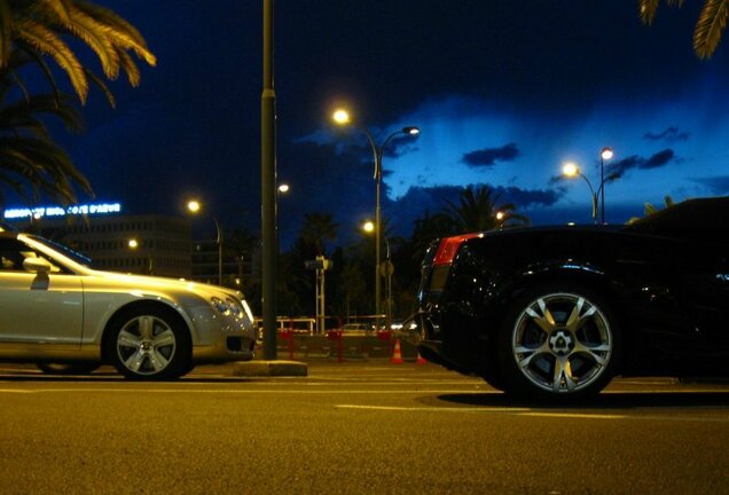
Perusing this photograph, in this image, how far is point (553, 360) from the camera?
6590 mm

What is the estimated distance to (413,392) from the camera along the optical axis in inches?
305

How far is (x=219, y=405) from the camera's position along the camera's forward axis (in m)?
6.64

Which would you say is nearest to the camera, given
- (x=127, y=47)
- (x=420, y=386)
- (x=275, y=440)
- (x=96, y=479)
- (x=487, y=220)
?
(x=96, y=479)

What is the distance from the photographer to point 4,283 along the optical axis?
979 cm

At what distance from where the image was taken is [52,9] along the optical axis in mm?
17672

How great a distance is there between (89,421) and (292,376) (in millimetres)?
5428

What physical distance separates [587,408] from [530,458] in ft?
6.09

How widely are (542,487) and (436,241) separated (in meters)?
3.70

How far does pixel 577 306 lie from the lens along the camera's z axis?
6.55m

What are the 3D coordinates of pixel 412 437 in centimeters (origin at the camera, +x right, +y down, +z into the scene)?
(25, 98, 523)

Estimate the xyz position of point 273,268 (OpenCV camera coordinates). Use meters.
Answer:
(-1.13, 0.26, 12.56)

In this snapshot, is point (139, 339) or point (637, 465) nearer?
point (637, 465)

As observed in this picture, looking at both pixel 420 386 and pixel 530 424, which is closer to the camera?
pixel 530 424

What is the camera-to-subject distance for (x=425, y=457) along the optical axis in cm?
465

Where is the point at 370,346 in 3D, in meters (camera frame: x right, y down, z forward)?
(0.18, 2.81, 28.64)

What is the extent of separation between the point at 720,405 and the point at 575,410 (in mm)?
1054

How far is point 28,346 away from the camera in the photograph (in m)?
9.75

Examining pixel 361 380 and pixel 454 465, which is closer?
pixel 454 465

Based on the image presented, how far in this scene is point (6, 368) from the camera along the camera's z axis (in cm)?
1532

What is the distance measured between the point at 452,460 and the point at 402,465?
0.26m

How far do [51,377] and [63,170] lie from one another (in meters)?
12.6

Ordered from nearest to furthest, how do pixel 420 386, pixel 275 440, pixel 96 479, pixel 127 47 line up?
pixel 96 479 < pixel 275 440 < pixel 420 386 < pixel 127 47
